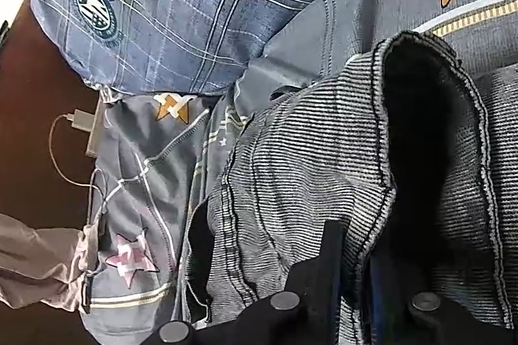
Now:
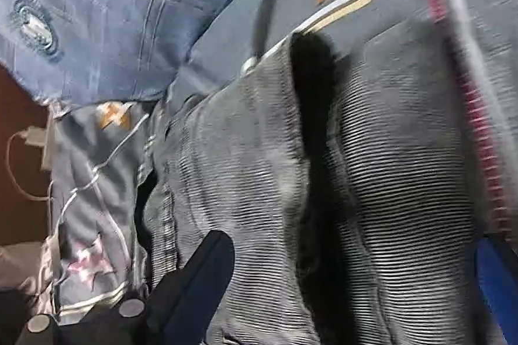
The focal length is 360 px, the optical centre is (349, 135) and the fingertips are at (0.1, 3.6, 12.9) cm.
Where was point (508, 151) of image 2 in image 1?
out of view
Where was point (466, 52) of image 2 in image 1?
out of view
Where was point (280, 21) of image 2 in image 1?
[390, 18]
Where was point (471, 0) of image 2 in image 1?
out of view
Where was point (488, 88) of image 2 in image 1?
out of view
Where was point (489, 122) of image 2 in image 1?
out of view
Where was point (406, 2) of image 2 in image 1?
out of view
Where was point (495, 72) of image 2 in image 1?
out of view
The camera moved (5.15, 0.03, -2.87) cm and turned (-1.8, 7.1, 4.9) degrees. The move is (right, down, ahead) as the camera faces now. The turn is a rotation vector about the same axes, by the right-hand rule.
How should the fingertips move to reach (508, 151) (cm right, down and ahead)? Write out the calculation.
Same point in image 1: out of view, so can't triangulate
Depth ≈ 13.2 cm
Right of the camera ≈ 6.3 cm
Down from the camera ≈ 0.7 cm
Offset = (right, down, depth) - fingertips = (6.3, 0.7, 13.2) - (0.1, 3.6, 12.9) = (6.2, -2.9, 0.3) cm
If I closed now, would that point be between the fingertips? no
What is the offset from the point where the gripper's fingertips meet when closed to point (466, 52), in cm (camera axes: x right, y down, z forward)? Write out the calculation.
Same point in image 1: out of view, so can't triangulate
Depth ≈ 15.9 cm
Right of the camera ≈ 5.4 cm
Down from the camera ≈ -3.8 cm
Offset = (right, down, depth) - fingertips = (5.4, -3.8, 15.9) - (0.1, 3.6, 12.9) = (5.3, -7.4, 3.0) cm
If I closed now, would that point be between the fingertips? no
